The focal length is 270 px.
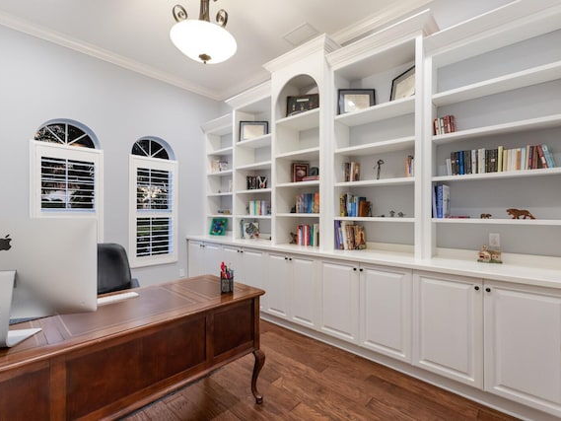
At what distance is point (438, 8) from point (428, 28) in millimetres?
462

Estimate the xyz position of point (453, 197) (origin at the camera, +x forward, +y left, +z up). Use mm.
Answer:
(2333, -1518, 113)

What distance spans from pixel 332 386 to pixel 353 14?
3.44m

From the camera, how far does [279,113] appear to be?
3.37 metres

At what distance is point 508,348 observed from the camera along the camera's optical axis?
1658 millimetres

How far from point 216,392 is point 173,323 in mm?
900

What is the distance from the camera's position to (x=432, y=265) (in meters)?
1.98

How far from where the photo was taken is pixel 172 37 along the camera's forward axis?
7.35ft

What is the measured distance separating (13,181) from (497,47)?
4.71m

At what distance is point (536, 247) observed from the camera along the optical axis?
1.95m

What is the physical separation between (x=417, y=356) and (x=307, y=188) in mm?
2128

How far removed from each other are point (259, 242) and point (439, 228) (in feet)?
6.88

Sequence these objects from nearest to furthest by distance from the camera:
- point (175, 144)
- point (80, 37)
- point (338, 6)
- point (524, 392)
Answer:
point (524, 392) < point (338, 6) < point (80, 37) < point (175, 144)

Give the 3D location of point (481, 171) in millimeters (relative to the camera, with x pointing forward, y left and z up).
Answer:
(2034, -1550, 304)

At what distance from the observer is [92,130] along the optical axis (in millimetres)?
3522

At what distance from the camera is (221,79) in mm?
4230

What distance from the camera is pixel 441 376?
1.97m

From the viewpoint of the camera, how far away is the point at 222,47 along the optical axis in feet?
7.53

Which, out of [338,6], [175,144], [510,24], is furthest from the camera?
[175,144]

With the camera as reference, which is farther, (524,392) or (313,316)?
(313,316)

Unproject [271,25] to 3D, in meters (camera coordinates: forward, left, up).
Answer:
(2.98, 0.09, 2.01)

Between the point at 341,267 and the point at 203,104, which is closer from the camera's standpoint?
the point at 341,267

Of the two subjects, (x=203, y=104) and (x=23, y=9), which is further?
(x=203, y=104)
